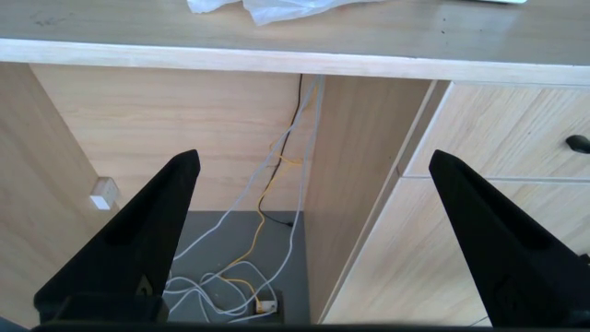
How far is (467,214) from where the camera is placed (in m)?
0.102

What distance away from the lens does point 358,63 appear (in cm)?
25.3

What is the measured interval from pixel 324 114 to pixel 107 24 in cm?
58.4

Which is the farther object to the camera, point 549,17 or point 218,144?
point 218,144

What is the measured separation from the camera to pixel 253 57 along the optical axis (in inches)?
9.72

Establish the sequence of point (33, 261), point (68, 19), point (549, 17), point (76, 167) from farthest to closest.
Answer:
point (76, 167), point (33, 261), point (549, 17), point (68, 19)

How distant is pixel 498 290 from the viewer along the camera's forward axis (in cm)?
8.6

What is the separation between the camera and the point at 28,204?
0.759m

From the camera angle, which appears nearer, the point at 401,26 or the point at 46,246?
the point at 401,26

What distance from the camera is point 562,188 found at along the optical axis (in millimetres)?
438

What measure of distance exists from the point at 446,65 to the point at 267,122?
26.35 inches

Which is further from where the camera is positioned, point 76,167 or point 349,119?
point 76,167

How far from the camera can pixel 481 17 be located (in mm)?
281

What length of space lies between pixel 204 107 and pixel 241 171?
277 mm

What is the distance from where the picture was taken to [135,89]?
2.670ft

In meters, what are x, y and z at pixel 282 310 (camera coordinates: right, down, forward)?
(-0.033, 0.452, 1.014)

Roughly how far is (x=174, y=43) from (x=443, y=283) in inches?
25.02

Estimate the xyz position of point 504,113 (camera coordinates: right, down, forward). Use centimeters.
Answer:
(22.0, -6.4, 31.1)

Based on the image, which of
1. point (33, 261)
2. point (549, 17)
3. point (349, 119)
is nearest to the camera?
point (549, 17)

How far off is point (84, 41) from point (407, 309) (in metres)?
0.786

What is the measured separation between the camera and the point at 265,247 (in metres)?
1.128

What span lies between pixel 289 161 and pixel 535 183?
68.8 centimetres

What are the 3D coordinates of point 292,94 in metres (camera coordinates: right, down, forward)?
(0.000, -0.217, 0.820)
